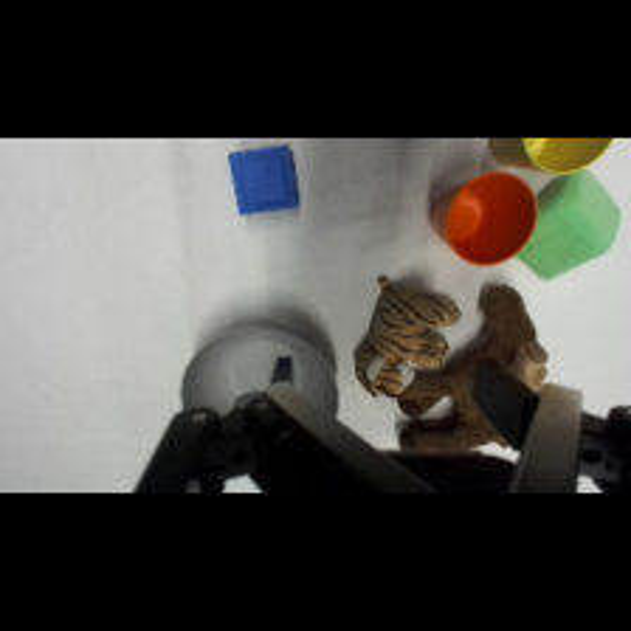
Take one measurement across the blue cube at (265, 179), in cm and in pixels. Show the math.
Real span ≈ 5.5 cm
Edges: (235, 183), (293, 176)
Span in pixels = √((293 - 235)² + (183 - 176)²) = 58 px
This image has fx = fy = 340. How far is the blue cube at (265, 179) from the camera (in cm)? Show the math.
Depth = focal length × real span / span in pixels = 340 × 5.5 / 58 = 32.2 cm
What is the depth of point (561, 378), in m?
0.440
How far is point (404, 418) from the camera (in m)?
0.458
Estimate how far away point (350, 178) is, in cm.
36.3
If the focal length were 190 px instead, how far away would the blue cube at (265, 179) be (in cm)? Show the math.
Depth = focal length × real span / span in pixels = 190 × 5.5 / 58 = 18.0 cm
